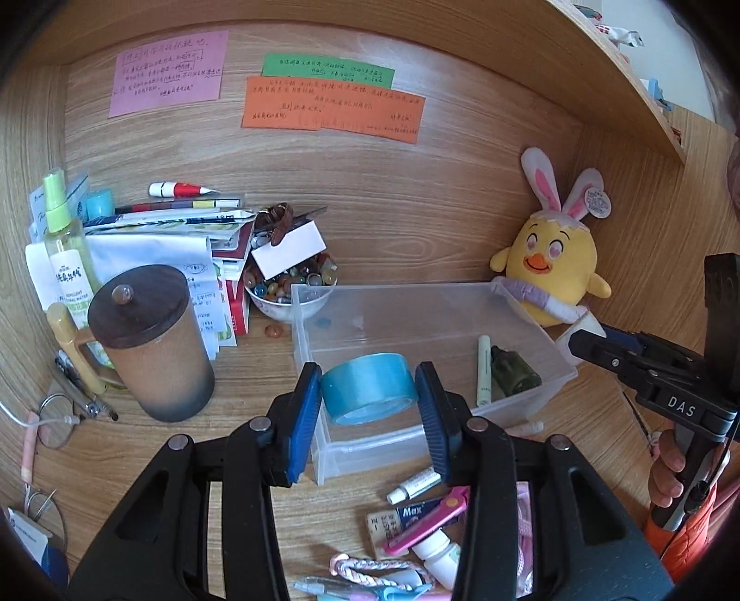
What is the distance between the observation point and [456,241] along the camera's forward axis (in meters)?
0.424

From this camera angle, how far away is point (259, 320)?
0.321m

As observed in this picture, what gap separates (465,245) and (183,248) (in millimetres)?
391

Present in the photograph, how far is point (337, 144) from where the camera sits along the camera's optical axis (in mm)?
292

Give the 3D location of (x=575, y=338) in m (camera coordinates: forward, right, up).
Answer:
(0.155, 0.138, -0.027)

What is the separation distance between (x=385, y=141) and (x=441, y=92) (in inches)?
3.96

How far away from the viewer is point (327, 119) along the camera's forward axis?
0.887 ft

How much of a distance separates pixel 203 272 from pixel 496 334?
0.342 m

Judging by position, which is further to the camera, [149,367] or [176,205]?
[176,205]

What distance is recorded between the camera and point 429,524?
0.151 meters

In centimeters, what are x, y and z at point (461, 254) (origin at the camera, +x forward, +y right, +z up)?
(44.2, 14.9, 7.3)

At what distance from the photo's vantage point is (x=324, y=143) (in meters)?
0.287

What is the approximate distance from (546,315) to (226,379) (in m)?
0.408

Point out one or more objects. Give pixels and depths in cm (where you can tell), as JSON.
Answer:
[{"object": "pale green tube", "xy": [484, 370], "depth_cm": 29.4}, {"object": "blue tape roll", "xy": [368, 389], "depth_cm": 10.0}, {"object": "yellow plush chick", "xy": [553, 264], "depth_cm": 33.8}, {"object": "clear plastic box", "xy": [523, 319]}, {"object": "pink knife", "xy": [426, 523], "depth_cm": 15.3}, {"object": "brown lidded mug", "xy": [148, 342], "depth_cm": 14.1}]

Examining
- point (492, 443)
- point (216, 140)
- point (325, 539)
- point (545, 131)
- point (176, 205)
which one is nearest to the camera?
point (492, 443)

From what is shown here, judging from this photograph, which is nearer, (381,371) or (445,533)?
(381,371)

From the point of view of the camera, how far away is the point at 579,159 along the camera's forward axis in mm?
358

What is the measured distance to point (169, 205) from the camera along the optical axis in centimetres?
21.9
